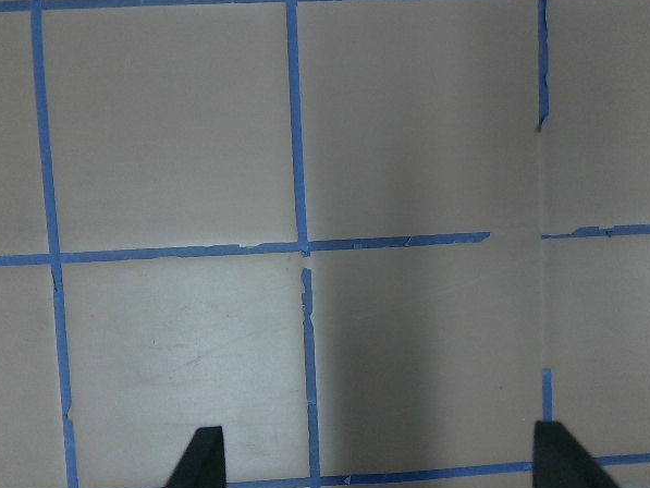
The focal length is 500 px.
Estimate the camera's range to the surface at (238,295).
(A) 19.6 inches
(B) 42.5 inches
(C) 199.2 inches
(D) 92.0 inches
(A) 19.6 inches
camera to the surface at (584,145) distance pls
(A) 19.6 inches
(B) 10.9 inches
(C) 35.4 inches
(D) 6.1 inches
(A) 19.6 inches
What's the z-distance of the surface at (593,240) from the camera?
(A) 12.3 inches
(B) 19.8 inches
(B) 19.8 inches
What's the camera's distance to the surface at (264,232)?
(A) 19.5 inches
(B) 35.1 inches
(A) 19.5 inches
From the camera, how far is the surface at (473,304)?
(A) 19.8 inches
(B) 36.6 inches
(A) 19.8 inches
